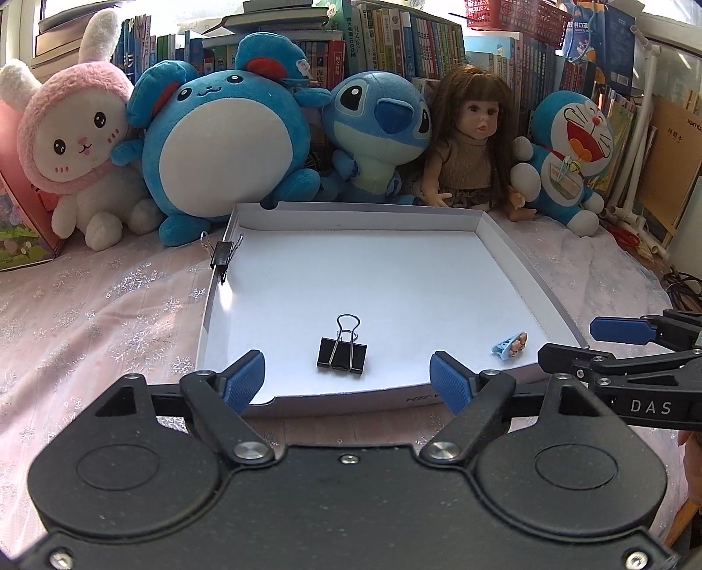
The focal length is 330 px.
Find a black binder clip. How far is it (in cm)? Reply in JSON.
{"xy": [337, 355], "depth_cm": 22.5}
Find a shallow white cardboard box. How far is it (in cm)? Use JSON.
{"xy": [430, 279], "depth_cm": 31.6}
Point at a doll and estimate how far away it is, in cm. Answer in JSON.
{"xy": [469, 155], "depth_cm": 41.6}
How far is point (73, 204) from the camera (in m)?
0.287
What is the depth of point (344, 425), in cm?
19.3
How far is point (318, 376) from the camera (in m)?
0.220
